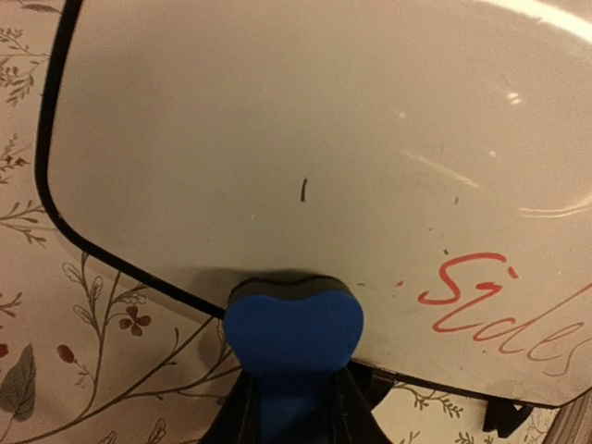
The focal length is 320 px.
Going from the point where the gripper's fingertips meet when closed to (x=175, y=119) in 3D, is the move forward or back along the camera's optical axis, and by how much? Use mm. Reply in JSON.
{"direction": "back", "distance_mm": 17}

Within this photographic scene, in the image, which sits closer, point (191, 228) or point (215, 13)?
point (215, 13)

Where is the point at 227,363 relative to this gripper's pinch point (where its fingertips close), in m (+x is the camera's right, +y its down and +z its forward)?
(-0.028, 0.009, 0.028)

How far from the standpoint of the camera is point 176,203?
90 millimetres

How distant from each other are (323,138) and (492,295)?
9.0 centimetres

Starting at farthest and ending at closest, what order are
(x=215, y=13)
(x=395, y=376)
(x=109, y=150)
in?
(x=395, y=376), (x=109, y=150), (x=215, y=13)

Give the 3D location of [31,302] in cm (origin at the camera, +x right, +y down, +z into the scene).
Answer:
(-10.5, 3.4, 9.4)

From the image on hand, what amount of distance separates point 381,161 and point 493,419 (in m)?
0.22

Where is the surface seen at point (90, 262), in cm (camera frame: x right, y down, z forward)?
(-8.4, 1.8, 11.1)

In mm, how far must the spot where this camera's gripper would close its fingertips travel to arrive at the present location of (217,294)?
40

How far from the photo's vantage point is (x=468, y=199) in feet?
0.27

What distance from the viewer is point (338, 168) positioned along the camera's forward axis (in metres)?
0.08

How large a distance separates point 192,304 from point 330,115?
9.0cm

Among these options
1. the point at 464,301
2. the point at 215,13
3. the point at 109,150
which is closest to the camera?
the point at 215,13

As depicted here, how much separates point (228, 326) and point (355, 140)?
58mm

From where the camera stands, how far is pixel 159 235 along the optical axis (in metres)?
0.10

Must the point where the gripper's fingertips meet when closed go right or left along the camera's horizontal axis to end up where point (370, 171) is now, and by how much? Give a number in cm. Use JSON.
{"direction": "right", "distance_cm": 2.0}

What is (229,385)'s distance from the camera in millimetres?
119

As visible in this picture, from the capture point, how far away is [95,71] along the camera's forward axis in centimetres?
6.9

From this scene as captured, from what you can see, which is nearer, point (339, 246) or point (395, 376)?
point (339, 246)

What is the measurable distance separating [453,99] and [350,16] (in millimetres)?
32

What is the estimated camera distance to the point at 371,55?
0.211 ft

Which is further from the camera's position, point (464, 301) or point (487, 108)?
point (464, 301)

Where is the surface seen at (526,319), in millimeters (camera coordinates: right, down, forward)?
(107, 46, 112)

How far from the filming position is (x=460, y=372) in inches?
5.34

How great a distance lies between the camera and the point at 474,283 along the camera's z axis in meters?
0.10

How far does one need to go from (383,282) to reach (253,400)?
0.183 feet
